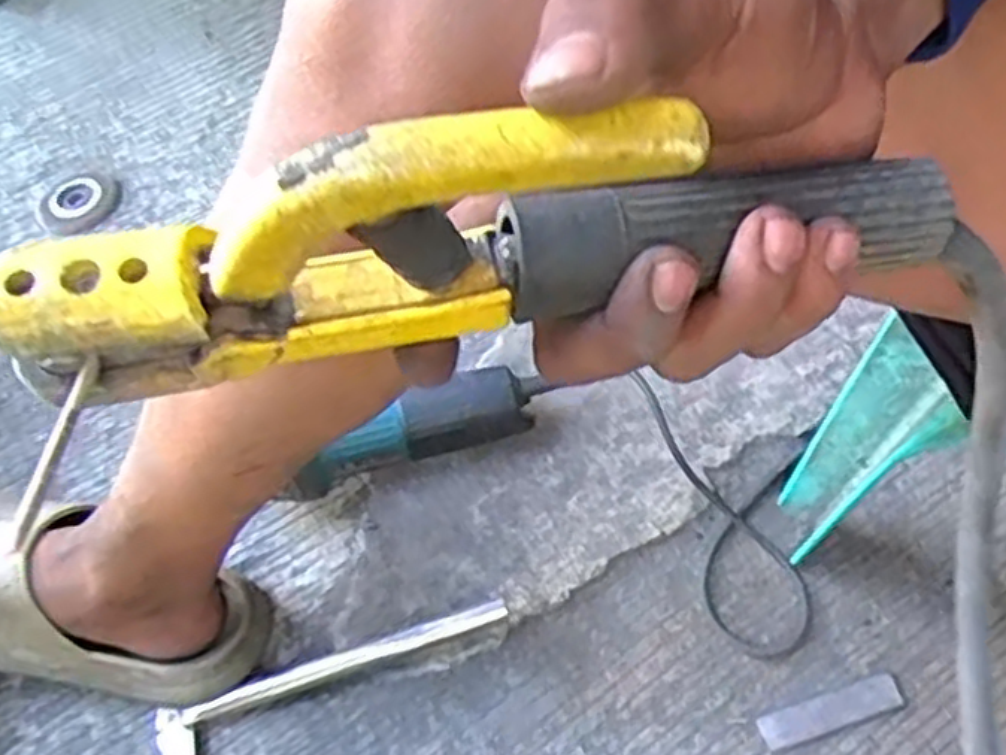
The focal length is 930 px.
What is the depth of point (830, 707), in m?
0.631
